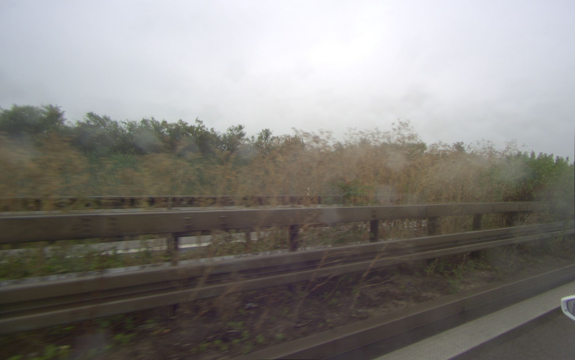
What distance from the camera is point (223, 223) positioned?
2.87m

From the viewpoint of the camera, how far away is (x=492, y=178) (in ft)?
18.4

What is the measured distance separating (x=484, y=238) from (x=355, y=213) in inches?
118

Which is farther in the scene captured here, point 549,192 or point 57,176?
point 549,192

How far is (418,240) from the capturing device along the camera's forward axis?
392 cm

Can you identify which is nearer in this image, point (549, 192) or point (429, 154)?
point (429, 154)

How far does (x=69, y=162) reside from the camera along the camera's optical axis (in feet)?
8.34

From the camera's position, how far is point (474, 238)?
5.02 m

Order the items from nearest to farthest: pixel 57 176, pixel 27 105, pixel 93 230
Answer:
pixel 93 230, pixel 57 176, pixel 27 105

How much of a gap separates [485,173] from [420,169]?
1382mm

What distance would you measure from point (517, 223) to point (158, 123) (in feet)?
91.2

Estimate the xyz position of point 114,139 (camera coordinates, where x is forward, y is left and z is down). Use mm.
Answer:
(25183, 14972, -3487)

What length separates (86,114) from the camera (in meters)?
24.1

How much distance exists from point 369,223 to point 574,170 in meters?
6.16

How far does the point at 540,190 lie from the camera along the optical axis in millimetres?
6700

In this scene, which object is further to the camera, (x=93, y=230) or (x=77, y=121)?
(x=77, y=121)

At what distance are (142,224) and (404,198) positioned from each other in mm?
3865

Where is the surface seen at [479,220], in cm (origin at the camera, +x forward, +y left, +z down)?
(616, -397, 76)

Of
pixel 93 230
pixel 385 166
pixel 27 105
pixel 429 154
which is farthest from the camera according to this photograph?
pixel 27 105

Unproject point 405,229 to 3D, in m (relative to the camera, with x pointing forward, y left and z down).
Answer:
(4.99, -1.96, 0.76)

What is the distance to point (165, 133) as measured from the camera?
2808 centimetres

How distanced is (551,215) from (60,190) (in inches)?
347

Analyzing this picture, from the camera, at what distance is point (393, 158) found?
464 centimetres
